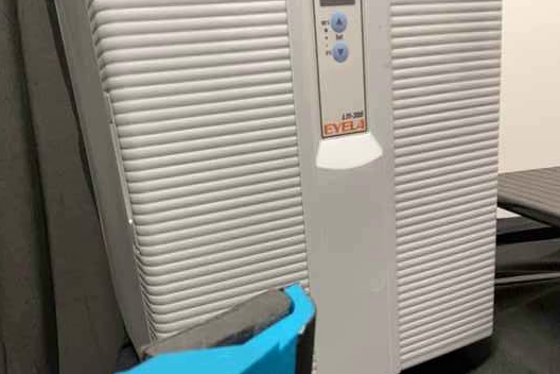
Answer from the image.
[request] Quick one: is the pale crescent at (349, 152) under 0.04 m wide? Answer yes or no.
[reply] Yes
[request] Between the button panel at (340, 53) and the pale crescent at (349, 152), what's the distance? Answer in a sentence.
[reply] The Euclidean distance from the button panel at (340, 53) to the pale crescent at (349, 152) measures 0.064 m.
[request] Find the depth of the pale crescent at (349, 152). Answer in a sentence.
[reply] Relative to the camera, the pale crescent at (349, 152) sits at a depth of 0.328 m.
[request] Distance of the button panel at (340, 53) from the lens? Answer in a sentence.
[reply] In this image, the depth of the button panel at (340, 53) is roughly 0.312 m.
